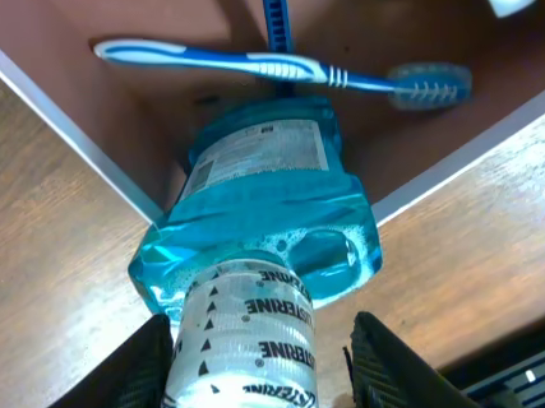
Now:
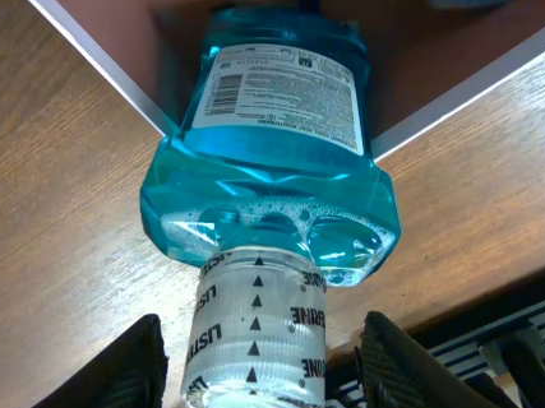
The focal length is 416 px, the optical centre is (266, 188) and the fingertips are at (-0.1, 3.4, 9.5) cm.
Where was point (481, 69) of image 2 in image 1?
[446, 156]
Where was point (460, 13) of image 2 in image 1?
[419, 113]
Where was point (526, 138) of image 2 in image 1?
[487, 211]
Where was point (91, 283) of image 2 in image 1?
[75, 353]
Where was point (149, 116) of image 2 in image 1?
[139, 206]
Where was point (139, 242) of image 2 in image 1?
[126, 312]
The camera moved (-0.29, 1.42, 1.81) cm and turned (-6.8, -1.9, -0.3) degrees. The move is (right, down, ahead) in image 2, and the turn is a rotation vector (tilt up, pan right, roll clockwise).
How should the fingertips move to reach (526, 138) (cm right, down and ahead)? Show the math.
Same point in image 1: (487, 211)
Lens distortion: small
Corrected for the turn = (487, 211) rotated by (6.8, 1.9, 0.3) degrees = (505, 163)
Parallax in y = 163 - 138 = 25 px
Pixels from centre = 163 - 188 = -25 px
Depth = (focal length * move down - pixels from centre * move ahead) / parallax = (416 * 1.42 - (-25) * 1.81) / 25 = (590.72 - (-45.25)) / 25 = 635.97 / 25 = 25.4 cm
Right of the camera = (x - centre x) * depth / focal length = (526 - 266) * 25.4 / 416 = 15.9 cm
Down from the camera = (y - centre y) * depth / focal length = (138 - 188) * 25.4 / 416 = -3.1 cm
From the fingertips = (right, down, depth) - fingertips = (15.9, -3.1, 25.4) - (-0.1, 3.4, 9.5) = (16.0, -6.5, 15.9) cm
Between the fingers? no
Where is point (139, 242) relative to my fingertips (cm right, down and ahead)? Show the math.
Same point in image 1: (126, 312)
Lens distortion: small
Corrected for the turn = (126, 312) rotated by (6.8, 1.9, 0.3) degrees = (144, 258)
Parallax in y = 258 - 242 = 16 px
Pixels from centre = 258 - 188 = 70 px
Depth = (focal length * move down - pixels from centre * move ahead) / parallax = (416 * 1.42 - 70 * 1.81) / 16 = (590.72 - 126.7) / 16 = 464.02 / 16 = 29.0 cm
Right of the camera = (x - centre x) * depth / focal length = (139 - 266) * 29.0 / 416 = -8.9 cm
Down from the camera = (y - centre y) * depth / focal length = (242 - 188) * 29.0 / 416 = 3.8 cm
From the fingertips = (right, down, depth) - fingertips = (-8.9, 3.8, 29.0) - (-0.1, 3.4, 9.5) = (-8.8, 0.4, 19.5) cm
Between the fingers? no
